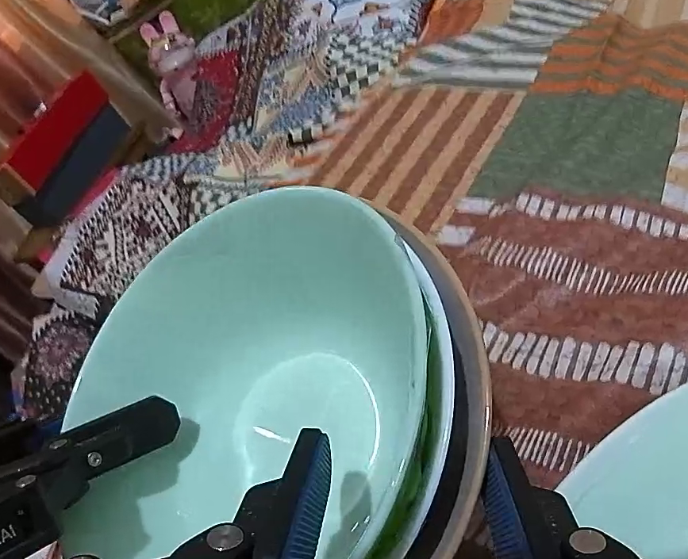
Does point (225, 97) appear closer to the camera than point (647, 546) in this picture?
Answer:
no
Does point (421, 368) appear closer to the camera than point (56, 280) in this picture?
Answer:
yes
Does point (163, 454) appear closer to the camera than point (523, 23) in this picture?
Answer:
yes
